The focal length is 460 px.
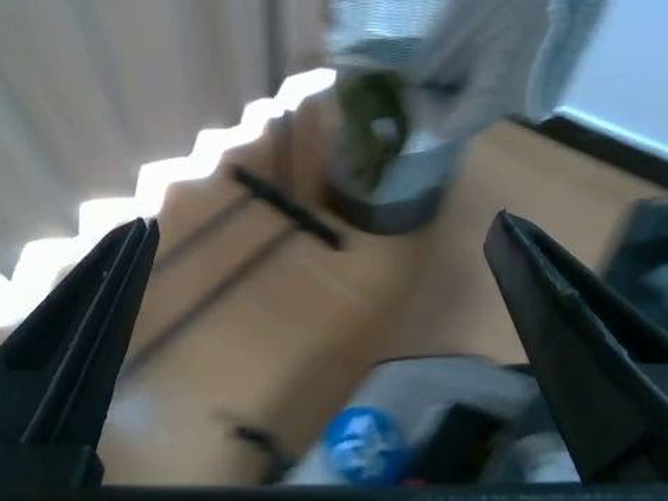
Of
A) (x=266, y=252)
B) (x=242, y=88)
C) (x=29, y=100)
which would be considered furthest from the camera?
(x=242, y=88)

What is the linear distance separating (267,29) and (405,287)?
0.80m

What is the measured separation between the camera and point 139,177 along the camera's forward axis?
3.737 ft

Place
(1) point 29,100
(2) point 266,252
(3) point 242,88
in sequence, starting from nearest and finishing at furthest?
(1) point 29,100
(2) point 266,252
(3) point 242,88

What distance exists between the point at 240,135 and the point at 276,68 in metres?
0.22

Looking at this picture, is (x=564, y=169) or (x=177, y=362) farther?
(x=564, y=169)

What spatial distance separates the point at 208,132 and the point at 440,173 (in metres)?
0.66

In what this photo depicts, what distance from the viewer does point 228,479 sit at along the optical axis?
0.80 meters

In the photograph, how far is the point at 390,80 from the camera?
704mm

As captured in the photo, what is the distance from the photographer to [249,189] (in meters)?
1.21

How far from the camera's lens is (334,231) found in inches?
44.12

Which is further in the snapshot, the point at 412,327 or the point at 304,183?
the point at 304,183

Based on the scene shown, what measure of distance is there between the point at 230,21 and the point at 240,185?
41.4cm

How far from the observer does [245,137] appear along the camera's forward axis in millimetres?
1347

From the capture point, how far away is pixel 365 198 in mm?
1037

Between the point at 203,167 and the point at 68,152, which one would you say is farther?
the point at 203,167

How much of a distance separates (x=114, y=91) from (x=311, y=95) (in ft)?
2.24

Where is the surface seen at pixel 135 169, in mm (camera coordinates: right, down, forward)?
(-506, -209, 1116)

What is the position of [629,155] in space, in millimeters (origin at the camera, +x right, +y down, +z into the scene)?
(790, -257, 1307)

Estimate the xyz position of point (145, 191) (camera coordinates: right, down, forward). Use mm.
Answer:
(-503, -159, 1171)

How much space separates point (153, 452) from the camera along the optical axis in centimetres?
81.1

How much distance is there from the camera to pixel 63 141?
927mm

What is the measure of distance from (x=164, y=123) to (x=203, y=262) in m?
0.38
